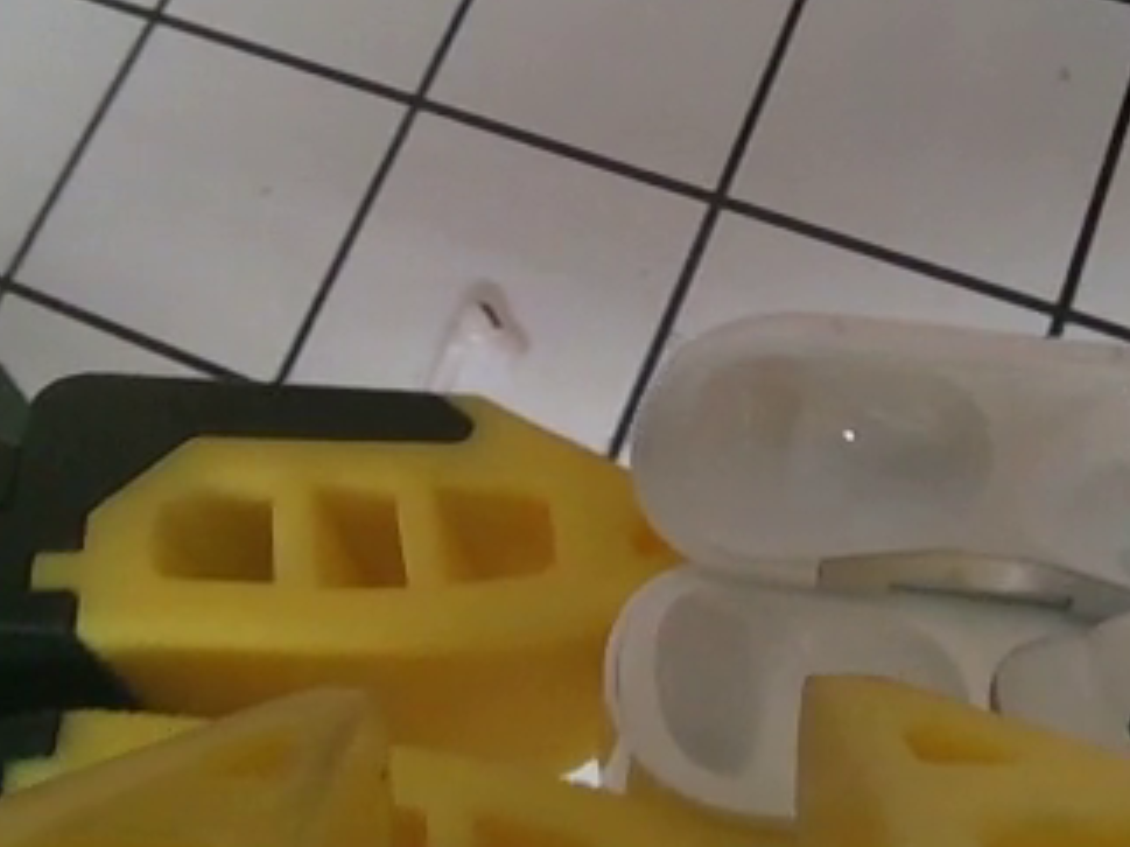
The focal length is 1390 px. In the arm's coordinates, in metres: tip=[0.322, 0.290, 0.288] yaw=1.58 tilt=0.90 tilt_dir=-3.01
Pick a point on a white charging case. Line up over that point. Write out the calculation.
White charging case: at (893, 498)
Going straight down, the gripper lands at: (624, 767)
Error right in the image ≈ 0.022 m
Error up in the image ≈ 0.021 m
Image right, in the arm's axes = (cos(yaw), sin(yaw)) = (cos(1.58), sin(1.58)) = (-0.009, 1.000)
Image up, in the arm's axes = (-sin(yaw), cos(yaw)) = (-1.000, -0.009)
Move = error right × image right + error up × image up = 0.022 × (-0.009, 1.000) + 0.021 × (-1.000, -0.009) = (-0.021, 0.022) m
New position = tip + move = (0.322, 0.290) + (-0.021, 0.022) = (0.301, 0.312) m
Distance to move = √((-0.021)² + 0.022²) = 0.030 m
Lined up before the move (within 0.02 m)? 0.030 ≥ 0.02, so no
